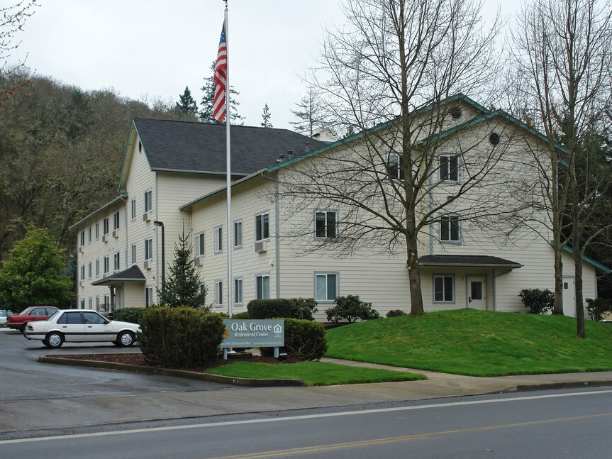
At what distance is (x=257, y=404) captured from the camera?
48.0ft

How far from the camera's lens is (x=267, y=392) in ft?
53.4

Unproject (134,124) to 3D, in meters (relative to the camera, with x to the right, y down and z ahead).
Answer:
(-10.89, -6.66, 49.15)

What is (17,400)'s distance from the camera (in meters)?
14.8

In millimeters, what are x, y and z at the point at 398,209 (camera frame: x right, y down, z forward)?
(4359, -932, 36007)

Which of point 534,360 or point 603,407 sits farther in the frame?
point 534,360

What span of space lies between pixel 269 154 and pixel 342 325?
17.7 metres

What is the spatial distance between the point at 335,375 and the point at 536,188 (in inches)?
723

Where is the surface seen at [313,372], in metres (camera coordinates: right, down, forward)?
(0.19, 3.51, 18.82)

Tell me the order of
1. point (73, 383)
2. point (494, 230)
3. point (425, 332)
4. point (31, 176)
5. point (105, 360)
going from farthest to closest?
point (31, 176)
point (494, 230)
point (425, 332)
point (105, 360)
point (73, 383)

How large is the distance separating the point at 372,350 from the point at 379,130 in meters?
9.31

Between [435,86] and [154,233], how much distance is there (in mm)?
23305

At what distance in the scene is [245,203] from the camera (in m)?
38.0

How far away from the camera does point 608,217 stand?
31.3 meters

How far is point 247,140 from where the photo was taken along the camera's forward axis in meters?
48.6

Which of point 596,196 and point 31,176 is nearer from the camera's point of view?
point 596,196

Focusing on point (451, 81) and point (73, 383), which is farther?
point (451, 81)

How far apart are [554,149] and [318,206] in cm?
936

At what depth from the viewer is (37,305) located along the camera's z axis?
190ft

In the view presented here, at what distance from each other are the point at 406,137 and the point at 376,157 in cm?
654

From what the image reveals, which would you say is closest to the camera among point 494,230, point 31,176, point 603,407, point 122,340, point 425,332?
point 603,407

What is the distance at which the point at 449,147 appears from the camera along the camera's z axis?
36.0 metres

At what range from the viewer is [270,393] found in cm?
1617
